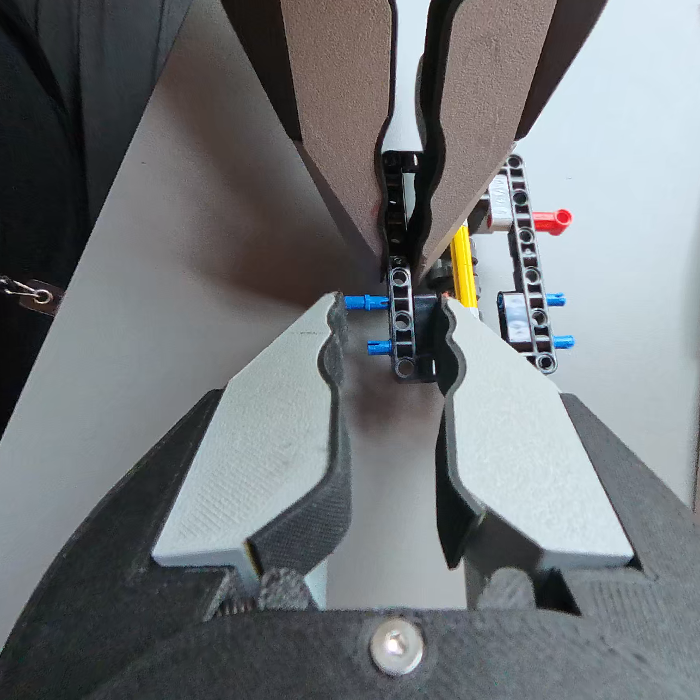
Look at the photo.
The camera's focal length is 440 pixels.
For this image, determine the depth of the yellow axle at pixel <462, 263>. Answer in metres. Return JSON. -> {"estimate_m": 0.151}
Please identify which of the spot at pixel <203, 274> and the blue pin at pixel <363, 302> is nearest the camera. Return JSON. -> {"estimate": "blue pin at pixel <363, 302>"}
What's the distance between the spot at pixel <120, 22> and the yellow axle at pixel <462, 263>? Answer in metres. Return JSON. -> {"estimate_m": 0.298}
Could you estimate how far the spot at pixel <63, 463> is from the camera? Answer in metres. Return JSON. -> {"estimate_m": 0.167}
How far does the spot at pixel <274, 23> lie from the point of view of this shot? Answer in metres. Return JSON. -> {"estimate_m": 0.100}
